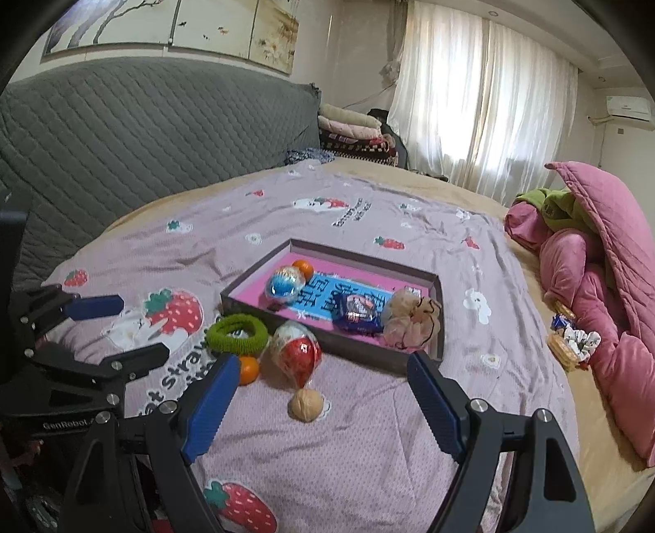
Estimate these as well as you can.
1. What depth would a depth sensor at the camera report for point (x=121, y=203)? Answer in a sentence.
That's 56.8 centimeters.
2. What depth would a depth sensor at the camera report for point (x=374, y=422)? Answer in a sentence.
That's 22.6 centimeters.
3. What depth would a depth sensor at the camera report for point (x=364, y=143)? Answer in a sentence.
That's 187.1 centimeters.
